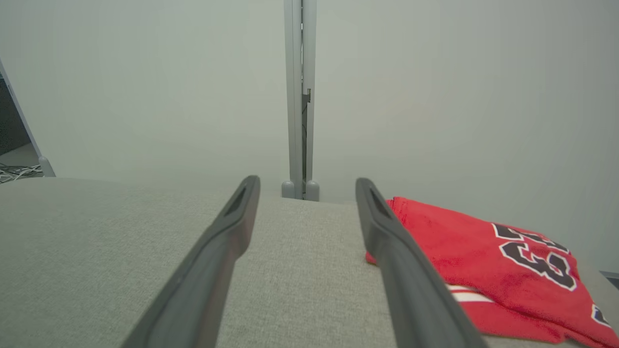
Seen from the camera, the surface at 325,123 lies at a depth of 0.611 m.
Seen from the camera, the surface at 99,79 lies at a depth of 0.667 m.
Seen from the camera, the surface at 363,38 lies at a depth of 0.511 m.
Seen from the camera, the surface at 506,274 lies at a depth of 0.229 m.
